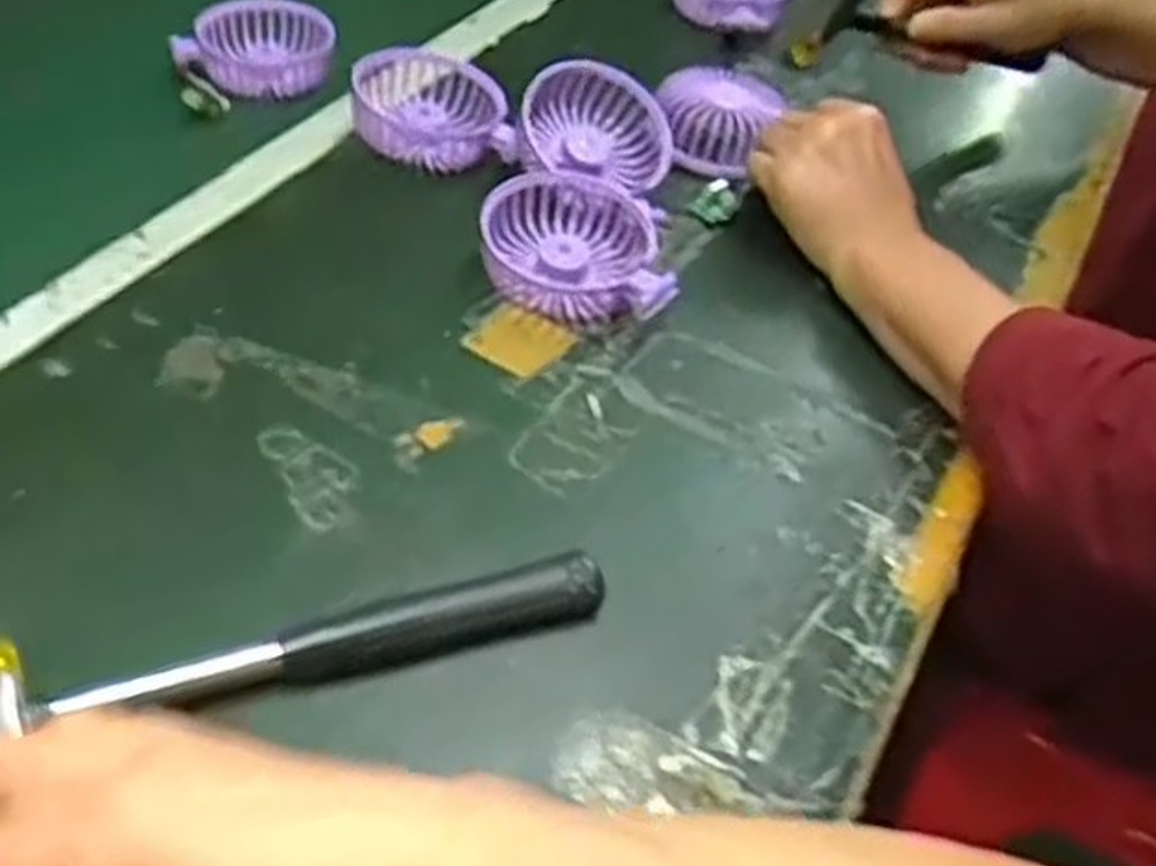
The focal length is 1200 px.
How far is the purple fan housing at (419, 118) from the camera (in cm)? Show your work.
Opposite edges: (351, 109), (508, 109)
Actual span: about 9.5 cm
Span in pixels = 508 - 351 = 157 px
Distance = focal length * actual span / span in pixels = 1200 * 9.5 / 157 = 72.6 cm
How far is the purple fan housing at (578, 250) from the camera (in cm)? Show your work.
Opposite edges: (480, 248), (661, 248)
Actual span: about 9.7 cm
Span in pixels = 661 - 480 = 181 px
Distance = focal length * actual span / span in pixels = 1200 * 9.7 / 181 = 64.3 cm
